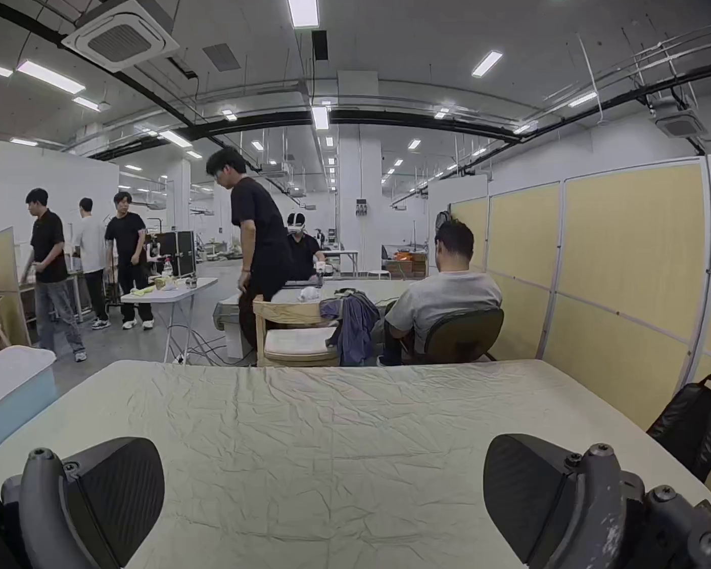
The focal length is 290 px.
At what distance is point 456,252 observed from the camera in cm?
126.6

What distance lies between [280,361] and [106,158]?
808.1 cm

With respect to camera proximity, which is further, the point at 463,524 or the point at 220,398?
the point at 220,398

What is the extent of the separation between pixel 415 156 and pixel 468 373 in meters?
7.445

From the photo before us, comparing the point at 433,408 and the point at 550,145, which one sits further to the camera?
the point at 550,145

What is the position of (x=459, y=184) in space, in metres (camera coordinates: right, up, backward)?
(1.300, 1.237, -3.312)

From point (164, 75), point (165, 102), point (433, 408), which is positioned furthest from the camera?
point (164, 75)

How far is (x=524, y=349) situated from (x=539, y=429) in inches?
48.24

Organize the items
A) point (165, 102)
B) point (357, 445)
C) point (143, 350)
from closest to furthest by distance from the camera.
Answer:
point (357, 445) < point (143, 350) < point (165, 102)

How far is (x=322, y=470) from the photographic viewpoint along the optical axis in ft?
1.837

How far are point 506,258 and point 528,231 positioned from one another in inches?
13.63

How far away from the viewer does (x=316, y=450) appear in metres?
0.626

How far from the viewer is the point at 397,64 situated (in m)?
5.465

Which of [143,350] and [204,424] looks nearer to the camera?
[204,424]

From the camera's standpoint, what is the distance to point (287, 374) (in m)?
1.015

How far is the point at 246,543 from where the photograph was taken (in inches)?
13.49

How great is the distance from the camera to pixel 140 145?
17.017 ft

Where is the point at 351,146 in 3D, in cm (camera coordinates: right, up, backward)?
(-3.2, 319.2, -619.8)

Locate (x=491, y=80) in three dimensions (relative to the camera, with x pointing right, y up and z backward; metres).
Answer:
(3.523, 5.112, -5.566)

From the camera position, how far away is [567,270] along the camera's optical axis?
135.9 cm

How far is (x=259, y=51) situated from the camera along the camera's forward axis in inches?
180.79

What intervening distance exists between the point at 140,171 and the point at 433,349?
8.586 metres

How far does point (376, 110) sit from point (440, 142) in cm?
231.7
